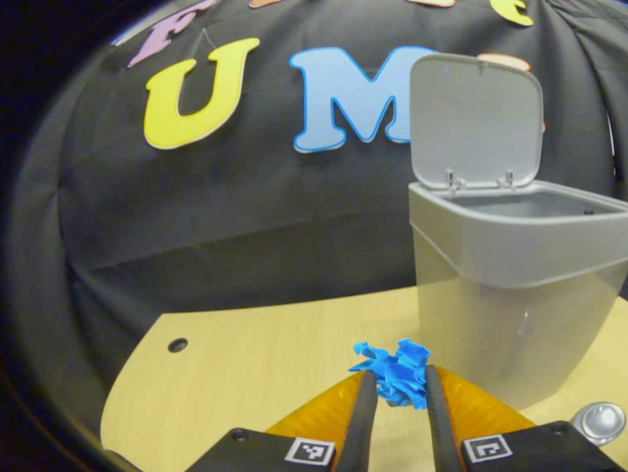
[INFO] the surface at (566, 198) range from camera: 22.7 centimeters.
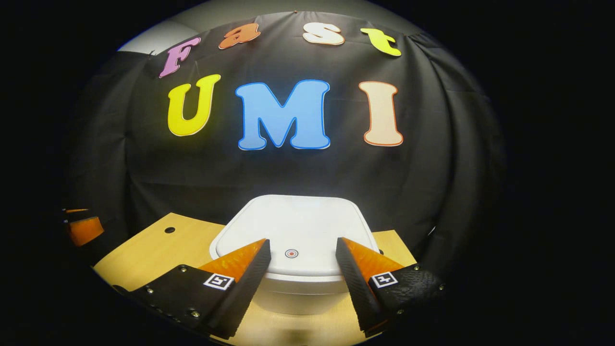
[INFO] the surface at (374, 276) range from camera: 6.7 centimeters.
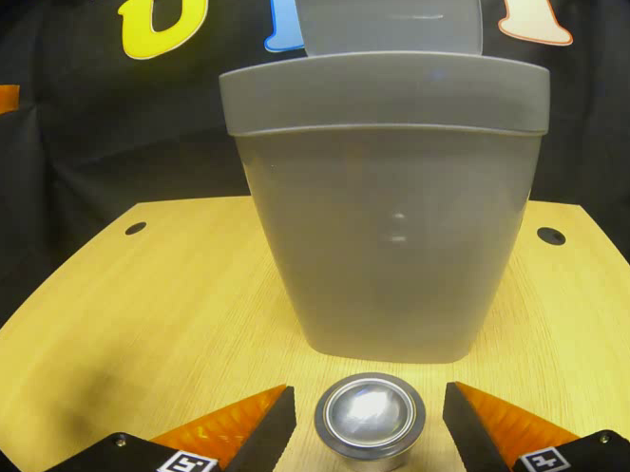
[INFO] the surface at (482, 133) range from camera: 13.1 centimeters.
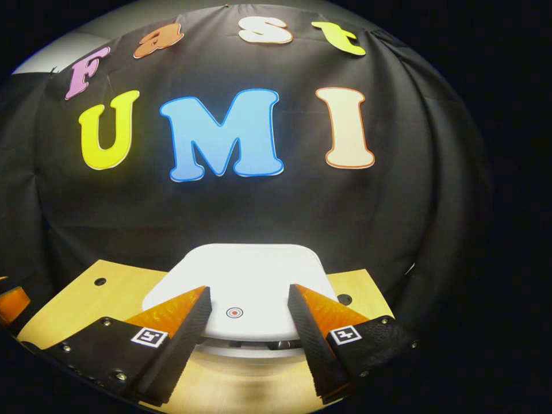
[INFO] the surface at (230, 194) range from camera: 51.2 centimeters.
